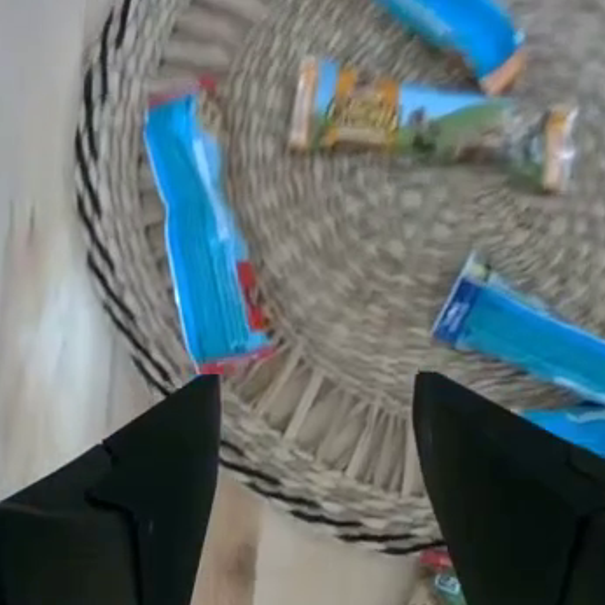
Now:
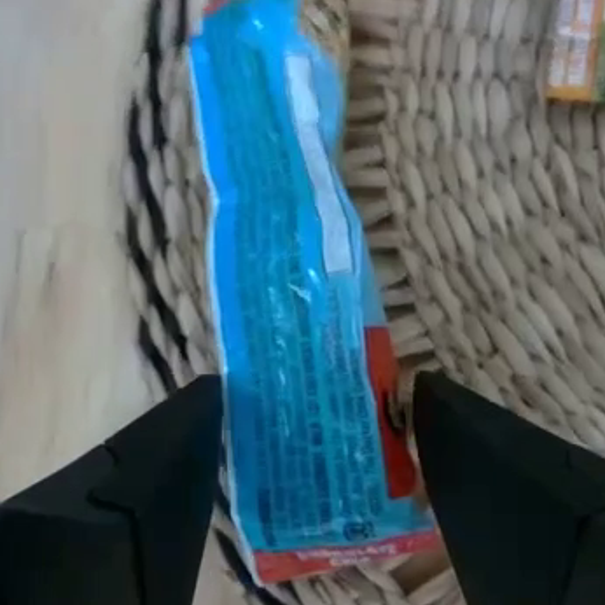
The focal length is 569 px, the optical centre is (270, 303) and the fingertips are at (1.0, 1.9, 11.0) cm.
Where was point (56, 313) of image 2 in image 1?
[36, 247]
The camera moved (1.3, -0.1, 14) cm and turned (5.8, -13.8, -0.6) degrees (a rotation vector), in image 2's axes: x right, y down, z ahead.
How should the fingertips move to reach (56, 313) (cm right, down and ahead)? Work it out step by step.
Same point in image 1: (36, 247)
Lens distortion: small
Corrected for the turn = (36, 247) rotated by (-5.8, 13.8, 0.6) degrees = (185, 305)
Parallax in x = 185 − 56 = 129 px
Pixels from centre = 185 − 270 = -85 px
Depth = (focal length × move right − pixels from centre × move ahead) / parallax = (569 × 1.3 − (-85) × 14) / 129 = (739.7 − (-1190)) / 129 = 1929.7 / 129 = 15.0 cm
Right of the camera = (x − centre x) × depth / focal length = (56 − 270) × 15.0 / 569 = -5.6 cm
Down from the camera = (y − centre y) × depth / focal length = (313 − 303) × 15.0 / 569 = 0.3 cm
From the fingertips = (right, down, depth) − fingertips = (-5.6, 0.3, 15.0) − (1.0, 1.9, 11.0) = (-6.6, -1.6, 4.0) cm
Between the fingers? no
